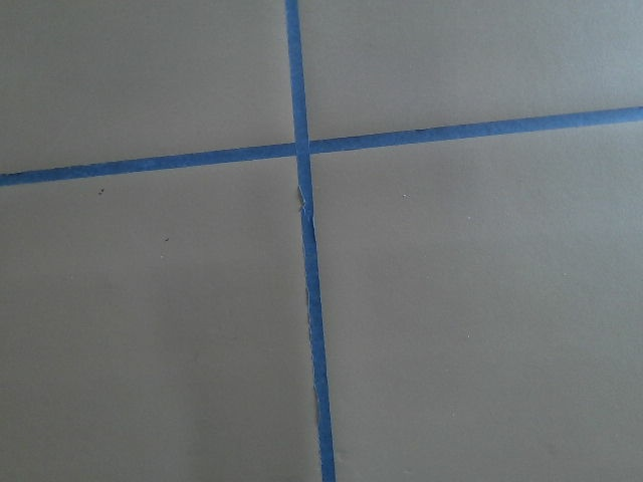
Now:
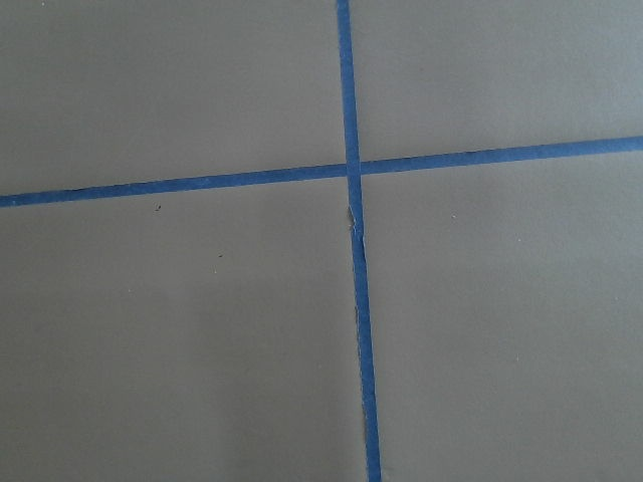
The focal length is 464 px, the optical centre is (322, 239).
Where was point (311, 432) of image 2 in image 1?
[263, 417]
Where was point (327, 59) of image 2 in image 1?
[273, 36]
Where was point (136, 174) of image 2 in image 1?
[77, 156]
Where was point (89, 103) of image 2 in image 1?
[27, 83]
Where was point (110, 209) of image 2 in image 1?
[50, 193]
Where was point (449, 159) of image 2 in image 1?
[399, 137]
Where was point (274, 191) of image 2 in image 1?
[222, 172]
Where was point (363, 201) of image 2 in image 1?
[312, 181]
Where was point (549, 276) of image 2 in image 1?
[498, 254]
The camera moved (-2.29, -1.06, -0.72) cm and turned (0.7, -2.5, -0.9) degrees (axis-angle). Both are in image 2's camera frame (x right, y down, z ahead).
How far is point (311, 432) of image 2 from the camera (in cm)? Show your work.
Same point in image 1: (263, 417)
Lens distortion: small
Without the rotation = (263, 417) rotated by (-0.7, 2.5, 0.9) degrees = (280, 422)
Disparity in x = 280 - 311 = -31 px
Pixels from centre = 280 - 322 = -42 px
Depth = (focal length * move right - pixels from centre * move ahead) / disparity = (464 * (-2.29) - (-42) * (-0.72)) / (-31) = (-1062.56 - 30.24) / (-31) = -1092.8 / (-31) = 35.3 cm
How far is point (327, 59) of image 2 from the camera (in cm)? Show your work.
Same point in image 1: (273, 36)
Lens distortion: small
Without the rotation = (273, 36) rotated by (-0.7, 2.5, 0.9) degrees = (297, 43)
Disparity in x = 297 - 327 = -30 px
Pixels from centre = 297 - 322 = -25 px
Depth = (focal length * move right - pixels from centre * move ahead) / disparity = (464 * (-2.29) - (-25) * (-0.72)) / (-30) = (-1062.56 - 18) / (-30) = -1080.56 / (-30) = 36.0 cm
